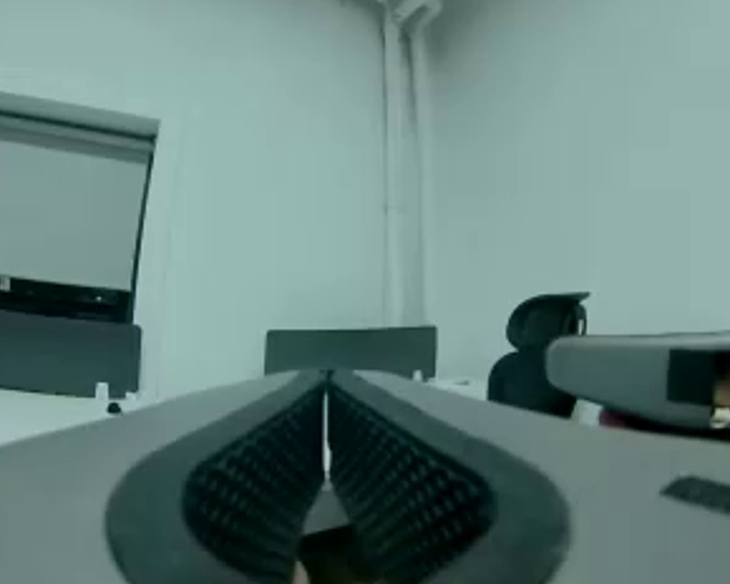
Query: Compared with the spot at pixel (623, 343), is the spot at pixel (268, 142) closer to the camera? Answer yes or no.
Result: no
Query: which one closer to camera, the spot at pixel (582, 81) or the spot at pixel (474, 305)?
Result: the spot at pixel (582, 81)
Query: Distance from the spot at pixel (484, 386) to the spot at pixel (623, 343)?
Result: about 1.60m
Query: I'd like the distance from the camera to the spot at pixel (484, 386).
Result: about 1.65m
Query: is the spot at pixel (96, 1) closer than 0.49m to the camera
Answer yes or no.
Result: no
